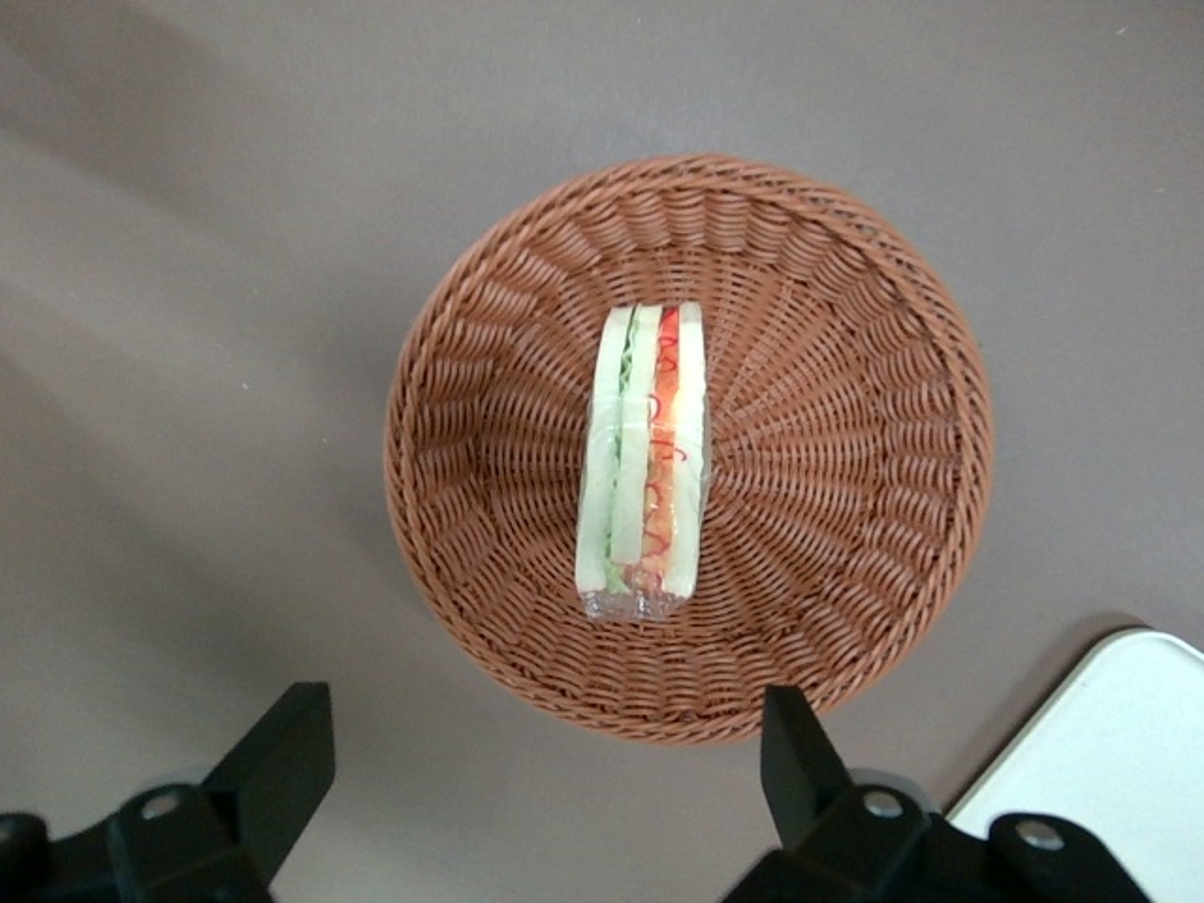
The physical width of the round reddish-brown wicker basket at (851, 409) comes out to 28.9 cm.
